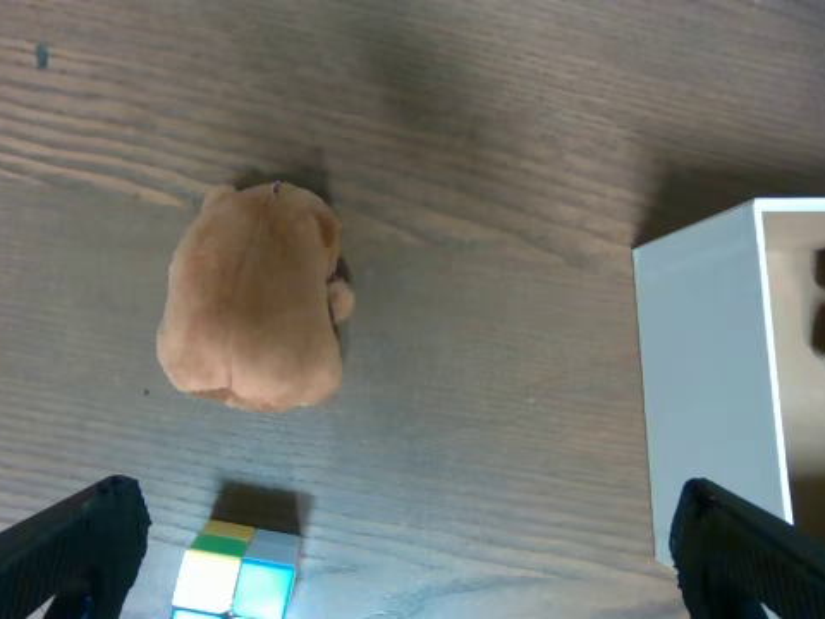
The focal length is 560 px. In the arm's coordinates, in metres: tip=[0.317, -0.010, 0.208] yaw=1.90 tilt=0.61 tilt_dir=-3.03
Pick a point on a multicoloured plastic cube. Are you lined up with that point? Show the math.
Multicoloured plastic cube: at (238, 569)
Spot straight below the gripper: (341, 424)
Offset right in the picture ≈ -0.047 m
Offset up in the picture ≈ -0.063 m
Picture right, in the arm's axes = (cos(yaw), sin(yaw)) = (cos(1.90), sin(1.90)) = (-0.323, 0.946)
Picture up, in the arm's axes = (-sin(yaw), cos(yaw)) = (-0.946, -0.323)
Move = offset right · picture right + offset up · picture up = -0.047 · (-0.323, 0.946) + (-0.063) · (-0.946, -0.323) = (0.075, -0.024) m
New position = tip + move = (0.317, -0.010) + (0.075, -0.024) = (0.392, -0.034) m
Length of the move = √(0.075² + (-0.024)²) = 0.079 m
Lined up (within 0.02 m)? 0.079 ≥ 0.02, so no
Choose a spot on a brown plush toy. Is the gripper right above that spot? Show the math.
Brown plush toy: at (262, 298)
Spot straight below the gripper: (341, 424)
Offset right in the picture ≈ -0.038 m
Offset up in the picture ≈ 0.056 m
Picture right, in the arm's axes = (cos(yaw), sin(yaw)) = (cos(1.90), sin(1.90)) = (-0.323, 0.946)
Picture up, in the arm's axes = (-sin(yaw), cos(yaw)) = (-0.946, -0.323)
Move = offset right · picture right + offset up · picture up = -0.038 · (-0.323, 0.946) + 0.056 · (-0.946, -0.323) = (-0.041, -0.054) m
New position = tip + move = (0.317, -0.010) + (-0.041, -0.054) = (0.276, -0.064) m
Length of the move = √((-0.041)² + (-0.054)²) = 0.068 m
Lined up (within 0.02 m)? 0.068 ≥ 0.02, so no
